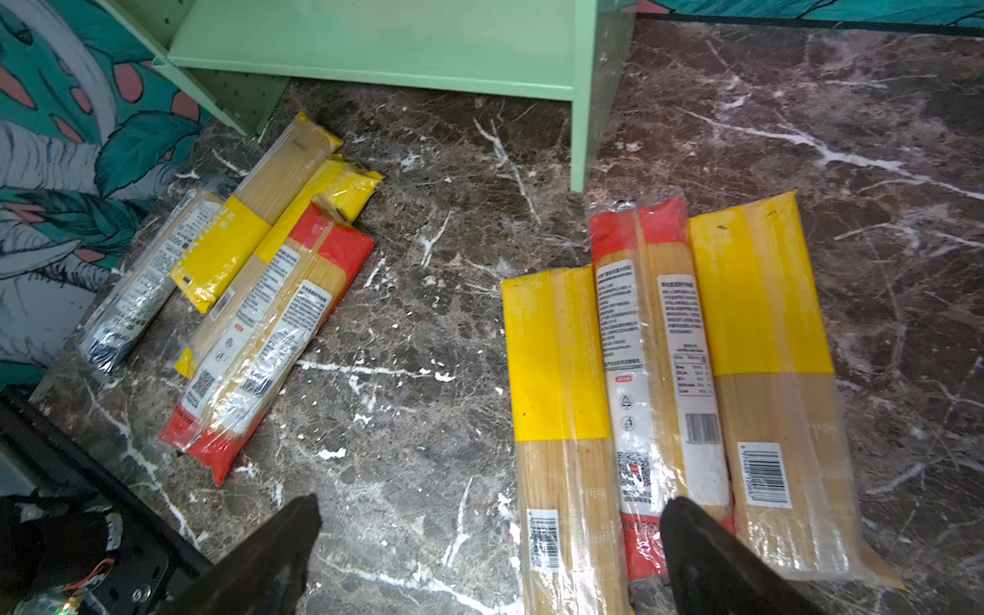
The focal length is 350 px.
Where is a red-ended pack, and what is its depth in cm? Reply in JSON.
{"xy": [233, 385], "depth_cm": 36.1}
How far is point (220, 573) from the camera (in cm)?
6.8
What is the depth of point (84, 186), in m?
0.50
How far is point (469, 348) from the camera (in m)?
0.35
